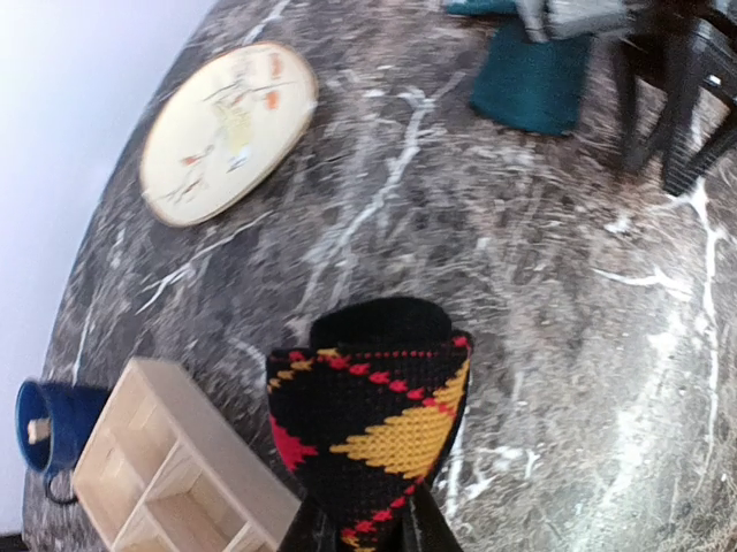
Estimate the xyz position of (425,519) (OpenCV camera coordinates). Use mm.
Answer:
(12, 45, 63)

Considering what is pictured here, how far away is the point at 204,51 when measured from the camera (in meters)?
0.42

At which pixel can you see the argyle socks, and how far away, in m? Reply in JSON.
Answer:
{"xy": [371, 420], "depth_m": 0.070}

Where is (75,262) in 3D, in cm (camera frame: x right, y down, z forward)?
(-35.8, -1.9, 41.2)

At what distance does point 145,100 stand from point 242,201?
0.953 ft

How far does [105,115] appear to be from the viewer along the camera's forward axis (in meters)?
0.41

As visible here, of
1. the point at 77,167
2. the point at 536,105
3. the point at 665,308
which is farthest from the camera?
the point at 77,167

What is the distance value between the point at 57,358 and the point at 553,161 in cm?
56.1

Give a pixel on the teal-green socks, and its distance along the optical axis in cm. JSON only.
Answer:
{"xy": [532, 78], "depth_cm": 25.5}

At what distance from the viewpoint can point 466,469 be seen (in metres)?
0.22

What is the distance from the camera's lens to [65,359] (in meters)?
0.38

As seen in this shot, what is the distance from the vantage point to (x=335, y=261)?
281 mm

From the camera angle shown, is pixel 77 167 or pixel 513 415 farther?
pixel 77 167

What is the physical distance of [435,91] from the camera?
288 mm

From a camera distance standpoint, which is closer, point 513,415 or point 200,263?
point 513,415

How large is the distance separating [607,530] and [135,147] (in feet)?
1.92

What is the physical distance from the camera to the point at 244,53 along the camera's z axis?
35.1cm

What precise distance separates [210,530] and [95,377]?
0.21 m

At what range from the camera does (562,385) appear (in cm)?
21.0
